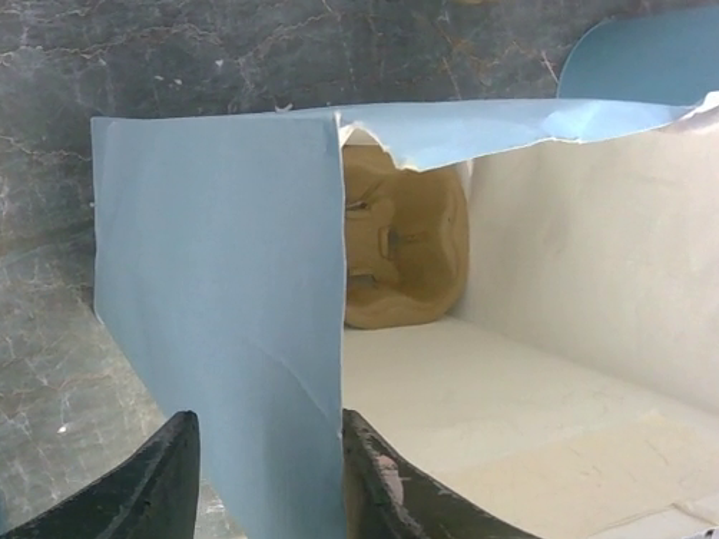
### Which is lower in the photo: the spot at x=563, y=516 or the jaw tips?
The spot at x=563, y=516

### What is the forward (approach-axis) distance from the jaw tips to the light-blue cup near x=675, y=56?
About 30.0 centimetres

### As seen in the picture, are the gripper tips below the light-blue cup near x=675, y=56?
Yes

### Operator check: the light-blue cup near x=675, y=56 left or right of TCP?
Right

